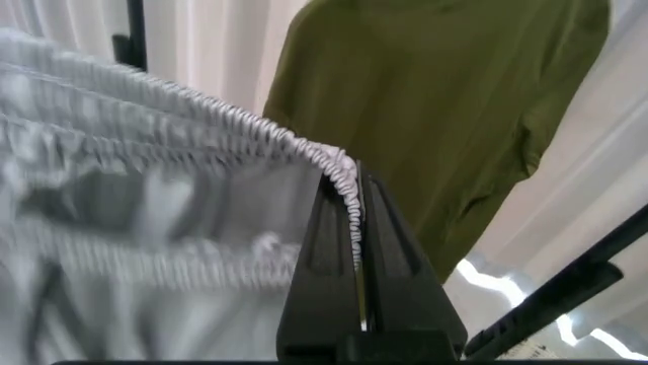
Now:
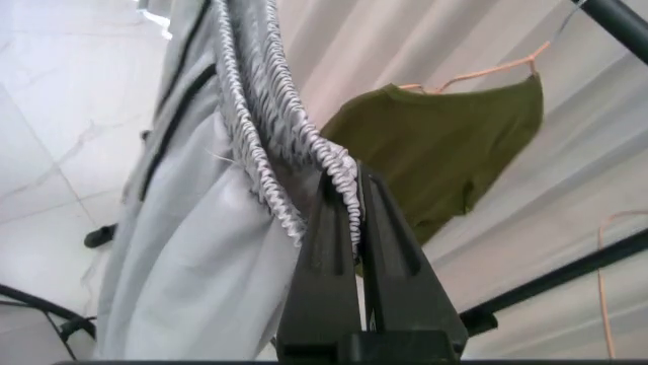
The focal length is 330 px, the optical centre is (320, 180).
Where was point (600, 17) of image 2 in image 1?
out of view
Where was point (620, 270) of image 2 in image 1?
out of view
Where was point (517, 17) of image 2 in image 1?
out of view
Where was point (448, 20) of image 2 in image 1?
out of view
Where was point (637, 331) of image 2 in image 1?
out of view
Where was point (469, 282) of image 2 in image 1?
[511, 221]
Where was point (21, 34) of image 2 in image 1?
out of view
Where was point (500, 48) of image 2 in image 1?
out of view
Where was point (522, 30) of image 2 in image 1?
out of view
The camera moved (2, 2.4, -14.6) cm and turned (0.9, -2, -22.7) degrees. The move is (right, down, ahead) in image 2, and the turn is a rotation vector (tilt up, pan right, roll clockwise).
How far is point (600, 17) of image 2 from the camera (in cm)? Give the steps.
In image 1: out of view, so can't triangulate
Estimated depth ≈ 38.4 cm
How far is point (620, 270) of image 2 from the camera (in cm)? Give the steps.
In image 1: out of view, so can't triangulate
Estimated depth ≈ 95.1 cm
